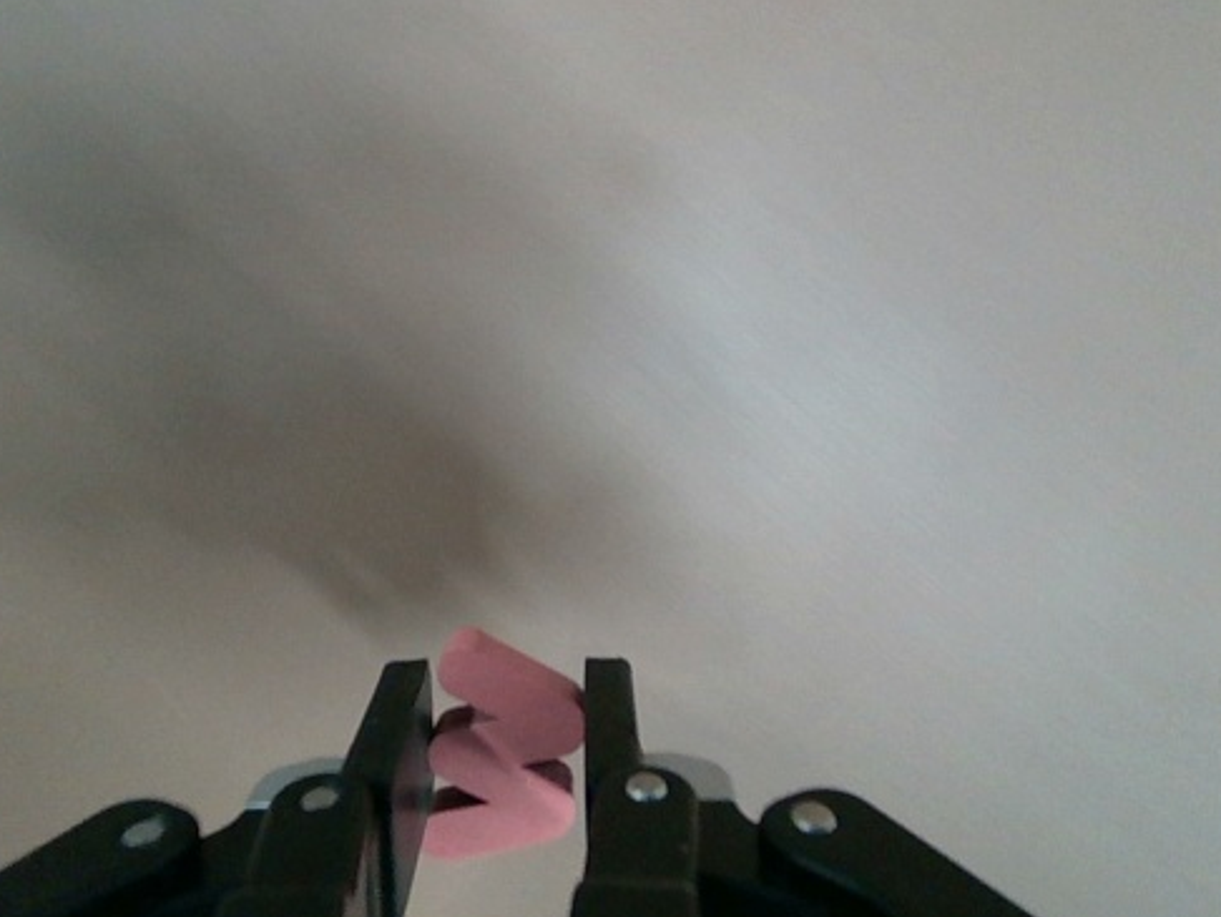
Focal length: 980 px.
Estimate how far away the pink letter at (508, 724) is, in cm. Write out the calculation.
Physical span ≈ 3.2 cm
Edges: (497, 853), (516, 648)
Apparent span = √((516 - 497)² + (853 - 648)²) = 206 px
Depth = focal length · physical span / apparent span = 980 · 3.2 / 206 = 15.2 cm
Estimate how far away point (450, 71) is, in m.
0.20
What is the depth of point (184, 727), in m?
0.21
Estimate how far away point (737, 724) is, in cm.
21.6
